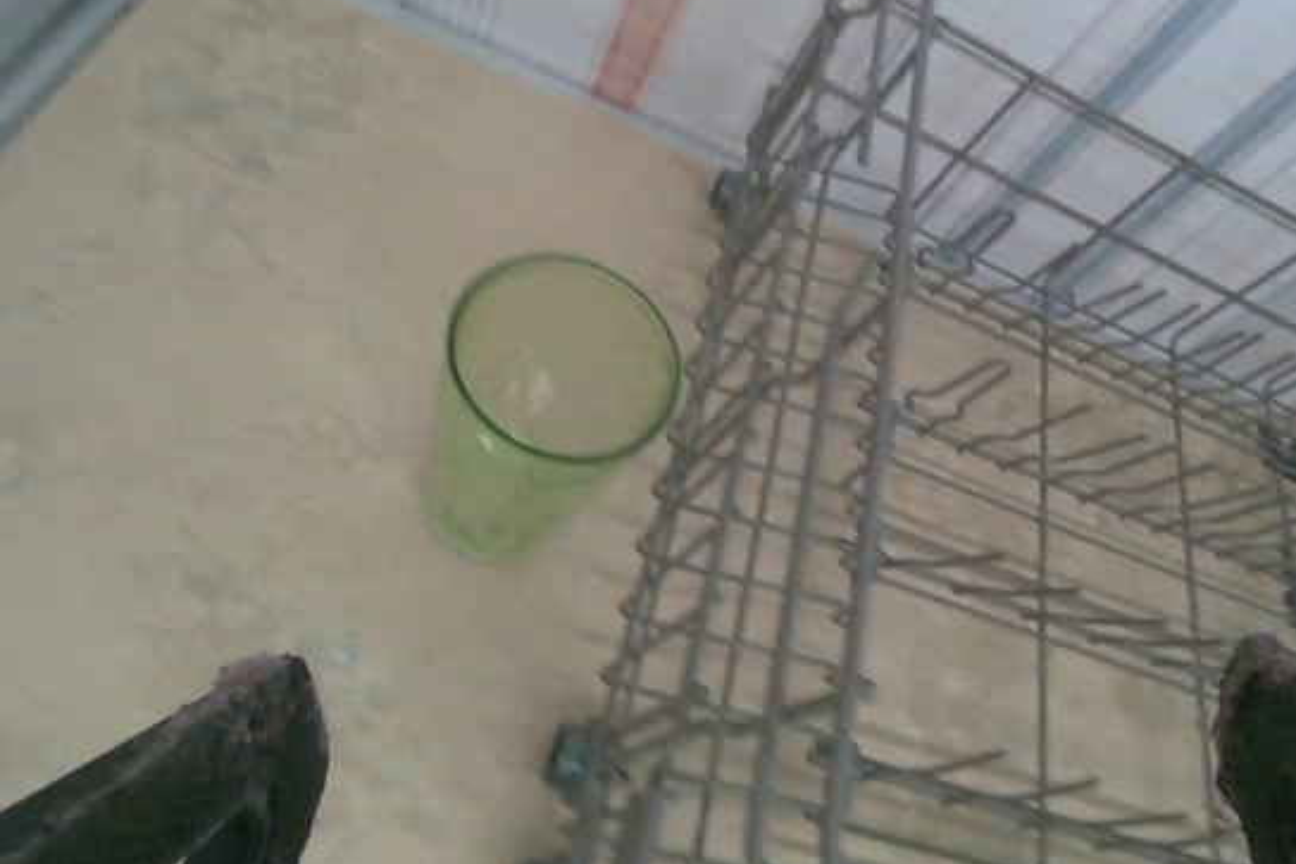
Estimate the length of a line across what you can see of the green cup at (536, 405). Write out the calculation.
Physical size ≈ 7.6 cm
Opposite edges: (451, 314), (603, 478)
Size in pixels = √((603 - 451)² + (478 - 314)²) = 224 px
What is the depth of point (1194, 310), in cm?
66.8
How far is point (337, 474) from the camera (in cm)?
40.9
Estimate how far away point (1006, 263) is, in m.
0.67
